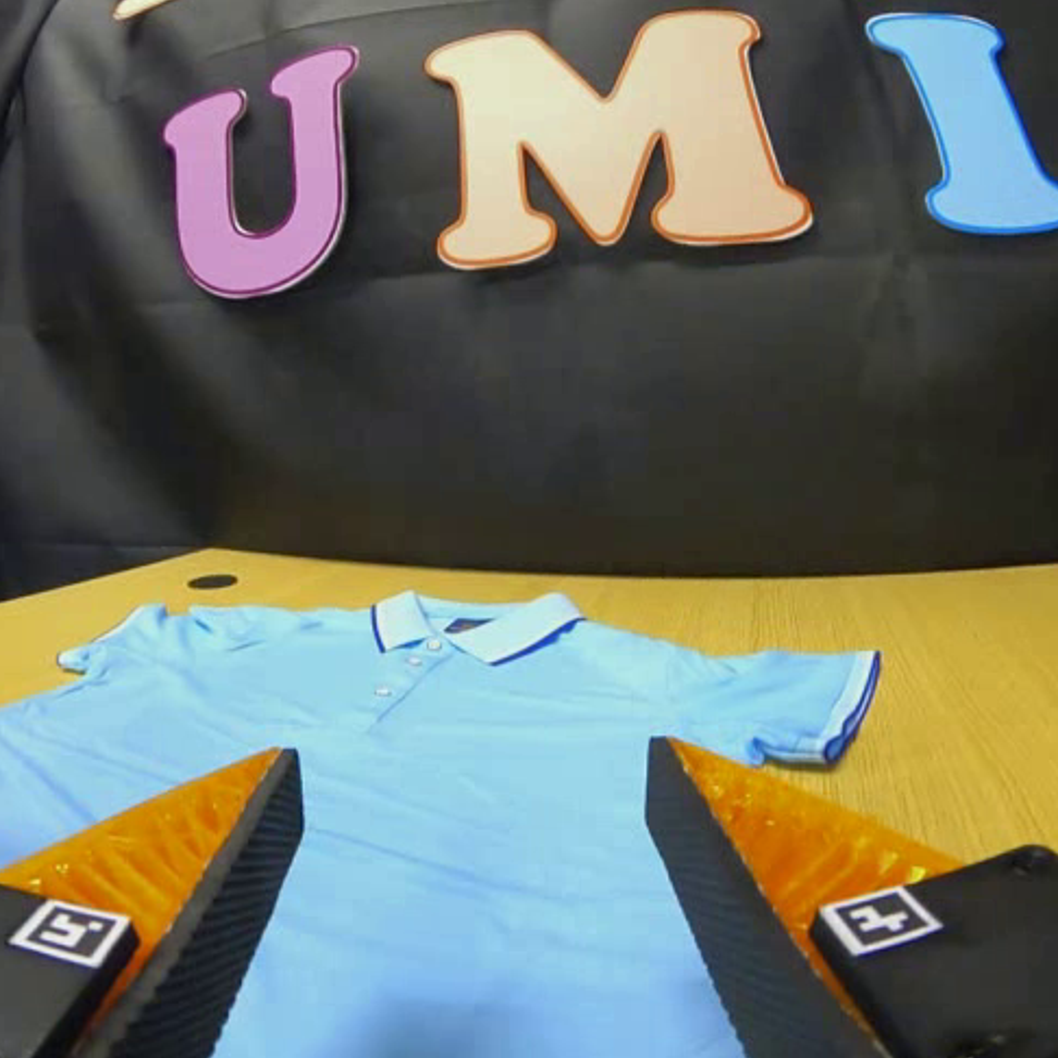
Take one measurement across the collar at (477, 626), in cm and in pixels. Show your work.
True span ~ 13.8 cm
Endpoints: (373, 625), (564, 628)
Span in pixels = sqrt((564 - 373)**2 + (628 - 625)**2) = 191 px
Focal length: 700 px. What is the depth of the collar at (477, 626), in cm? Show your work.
Depth = focal length * true span / span in pixels = 700 * 13.8 / 191 = 50.6 cm
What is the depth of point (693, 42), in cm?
58.7
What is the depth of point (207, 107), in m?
0.726
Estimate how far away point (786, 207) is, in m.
0.577
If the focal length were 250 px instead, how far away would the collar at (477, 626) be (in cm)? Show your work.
Depth = focal length * true span / span in pixels = 250 * 13.8 / 191 = 18.1 cm
